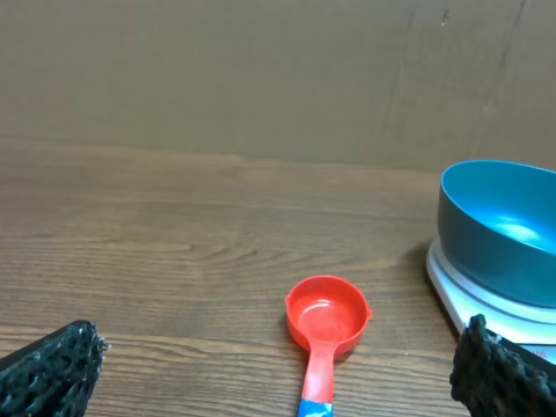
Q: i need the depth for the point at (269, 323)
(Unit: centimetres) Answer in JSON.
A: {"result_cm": 31.4}
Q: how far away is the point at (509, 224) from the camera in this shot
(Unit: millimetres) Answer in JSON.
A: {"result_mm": 387}
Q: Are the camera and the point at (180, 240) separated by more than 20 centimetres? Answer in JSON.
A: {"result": true}
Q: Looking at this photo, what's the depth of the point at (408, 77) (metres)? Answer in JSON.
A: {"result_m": 0.544}
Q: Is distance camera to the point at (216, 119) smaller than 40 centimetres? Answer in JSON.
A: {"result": false}
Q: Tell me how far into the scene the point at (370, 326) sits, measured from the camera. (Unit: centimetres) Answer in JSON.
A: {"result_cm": 32.0}
